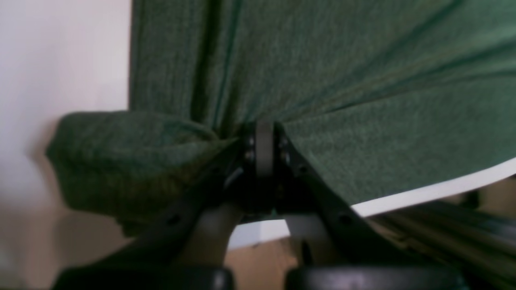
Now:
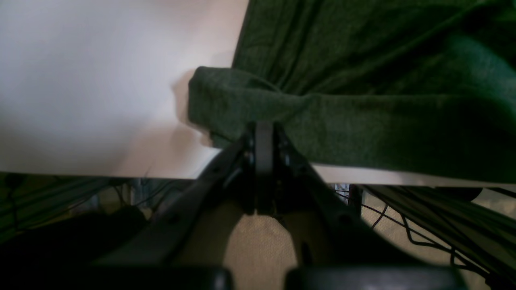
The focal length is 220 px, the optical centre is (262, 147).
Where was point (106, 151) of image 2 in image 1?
out of view
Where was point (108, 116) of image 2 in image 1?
out of view
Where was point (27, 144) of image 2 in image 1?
out of view
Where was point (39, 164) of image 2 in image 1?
out of view
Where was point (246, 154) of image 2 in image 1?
on the gripper
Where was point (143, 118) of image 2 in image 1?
out of view
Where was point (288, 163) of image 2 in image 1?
on the gripper
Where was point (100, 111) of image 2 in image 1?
out of view
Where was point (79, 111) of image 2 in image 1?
out of view
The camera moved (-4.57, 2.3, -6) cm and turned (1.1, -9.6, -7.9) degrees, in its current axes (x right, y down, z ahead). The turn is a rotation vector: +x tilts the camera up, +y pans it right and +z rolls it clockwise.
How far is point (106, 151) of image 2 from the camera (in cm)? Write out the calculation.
In image 1: out of view, so can't triangulate
Depth by eye ~ 17.5 cm
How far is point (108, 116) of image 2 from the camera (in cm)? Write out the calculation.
In image 1: out of view, so can't triangulate
Depth by eye ~ 17.2 cm
